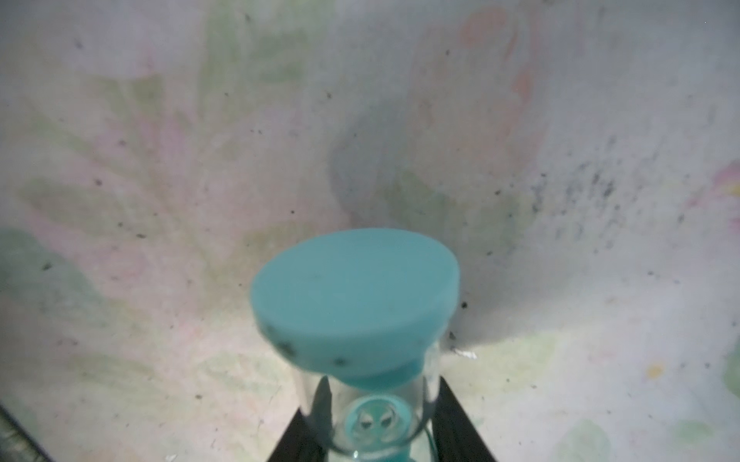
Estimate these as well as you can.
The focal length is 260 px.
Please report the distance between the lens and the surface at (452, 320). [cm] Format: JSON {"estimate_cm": 10.2}
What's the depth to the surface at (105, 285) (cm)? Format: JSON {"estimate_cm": 9.7}
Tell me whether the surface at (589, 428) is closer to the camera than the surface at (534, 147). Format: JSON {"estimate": false}
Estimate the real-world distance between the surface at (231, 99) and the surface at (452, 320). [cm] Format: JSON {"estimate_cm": 10.4}
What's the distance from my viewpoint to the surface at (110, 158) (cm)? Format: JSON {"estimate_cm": 8.2}
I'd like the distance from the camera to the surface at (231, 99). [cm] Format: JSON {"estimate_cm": 7.6}
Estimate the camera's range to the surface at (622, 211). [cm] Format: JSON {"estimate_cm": 8.8}
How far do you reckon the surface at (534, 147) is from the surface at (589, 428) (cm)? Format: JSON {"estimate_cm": 13.1}
